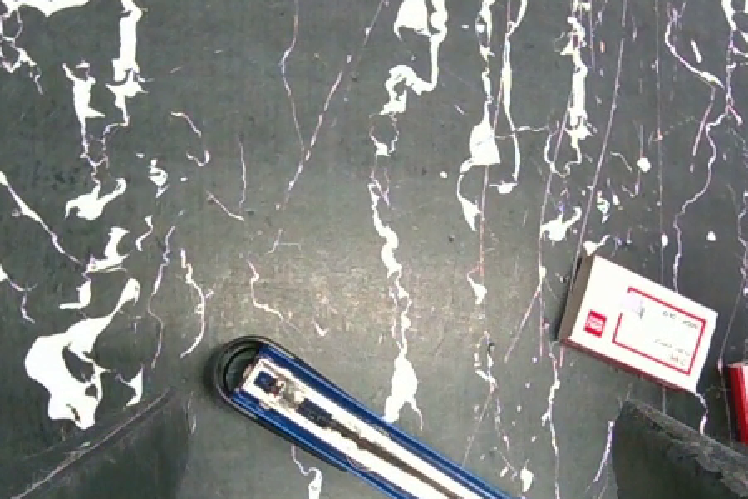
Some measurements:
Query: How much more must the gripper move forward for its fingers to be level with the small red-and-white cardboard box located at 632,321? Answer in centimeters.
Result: Close to 12.0 centimeters.
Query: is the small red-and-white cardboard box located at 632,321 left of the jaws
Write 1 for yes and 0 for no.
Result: 0
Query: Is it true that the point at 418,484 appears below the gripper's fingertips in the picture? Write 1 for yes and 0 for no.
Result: 1.
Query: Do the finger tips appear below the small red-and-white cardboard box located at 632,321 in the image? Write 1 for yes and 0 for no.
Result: 1.
